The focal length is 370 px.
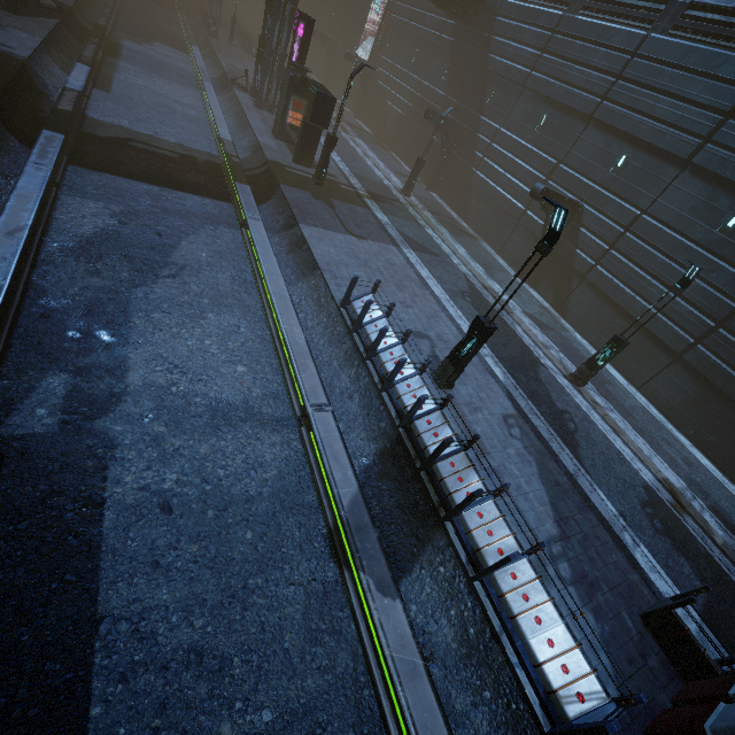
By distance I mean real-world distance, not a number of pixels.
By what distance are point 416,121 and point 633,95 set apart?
18.7 m

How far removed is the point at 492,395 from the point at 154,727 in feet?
35.3

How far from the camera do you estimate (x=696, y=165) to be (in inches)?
623

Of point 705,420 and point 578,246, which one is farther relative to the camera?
point 578,246

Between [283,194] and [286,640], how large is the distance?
1701 centimetres

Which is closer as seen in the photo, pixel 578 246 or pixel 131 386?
pixel 131 386

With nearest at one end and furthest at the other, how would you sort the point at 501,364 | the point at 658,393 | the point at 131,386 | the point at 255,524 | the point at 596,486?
1. the point at 255,524
2. the point at 131,386
3. the point at 596,486
4. the point at 501,364
5. the point at 658,393

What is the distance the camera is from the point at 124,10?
3647 cm

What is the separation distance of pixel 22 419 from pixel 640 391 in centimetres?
2246

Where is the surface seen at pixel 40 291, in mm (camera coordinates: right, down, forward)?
(-8161, -1908, 9180)

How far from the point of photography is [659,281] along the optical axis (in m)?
17.0

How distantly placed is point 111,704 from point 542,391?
1382 centimetres

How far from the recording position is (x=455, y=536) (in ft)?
25.2

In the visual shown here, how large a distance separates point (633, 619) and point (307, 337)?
10.9 metres

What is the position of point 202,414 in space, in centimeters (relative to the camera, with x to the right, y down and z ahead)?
(-385, 109, 859)

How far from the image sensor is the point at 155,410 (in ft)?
26.8

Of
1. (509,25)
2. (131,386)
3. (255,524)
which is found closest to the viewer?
(255,524)

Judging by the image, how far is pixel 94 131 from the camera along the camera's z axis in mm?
16234

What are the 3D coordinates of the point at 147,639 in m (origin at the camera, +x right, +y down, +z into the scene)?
(-3.32, 4.11, 5.55)

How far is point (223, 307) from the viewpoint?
11.5 m

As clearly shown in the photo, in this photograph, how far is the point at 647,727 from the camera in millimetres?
6398

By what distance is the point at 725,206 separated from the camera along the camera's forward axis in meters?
15.1

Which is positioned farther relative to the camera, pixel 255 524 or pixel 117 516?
pixel 255 524
